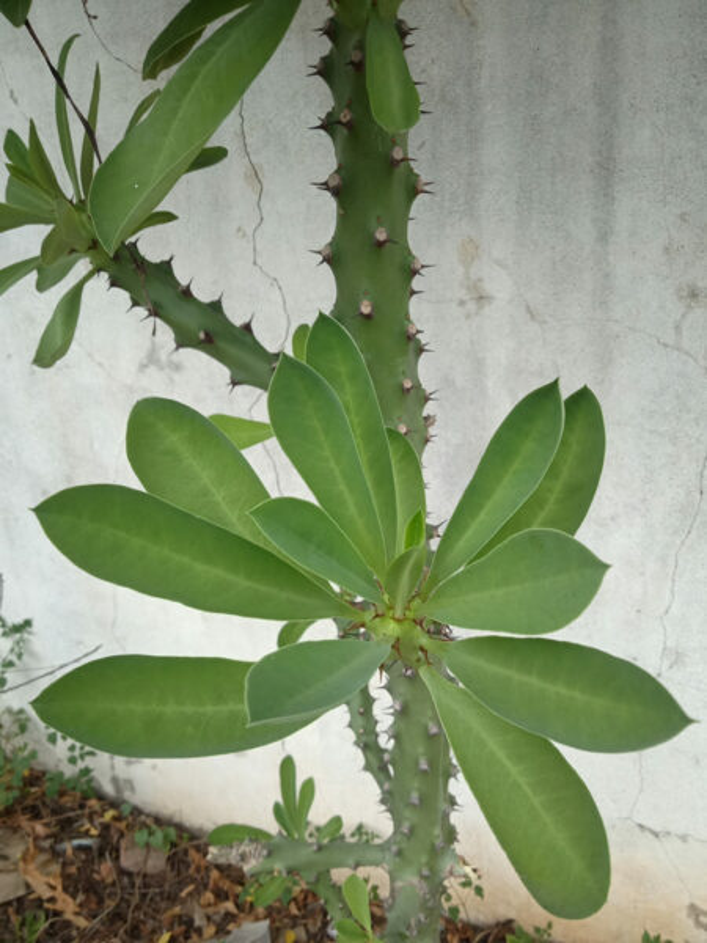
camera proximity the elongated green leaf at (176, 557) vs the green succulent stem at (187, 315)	the elongated green leaf
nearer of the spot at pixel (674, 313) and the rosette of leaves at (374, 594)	the rosette of leaves at (374, 594)
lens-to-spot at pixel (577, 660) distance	48 centimetres
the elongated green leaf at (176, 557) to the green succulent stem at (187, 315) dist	16 centimetres
